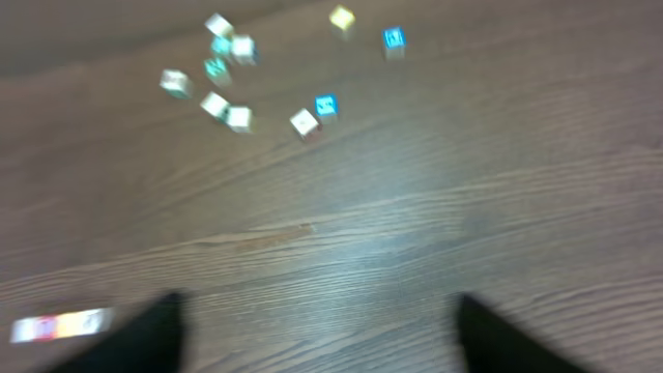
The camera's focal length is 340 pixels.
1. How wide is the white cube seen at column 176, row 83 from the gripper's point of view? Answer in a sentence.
The white cube seen at column 176, row 83 is roughly 4.8 cm across.
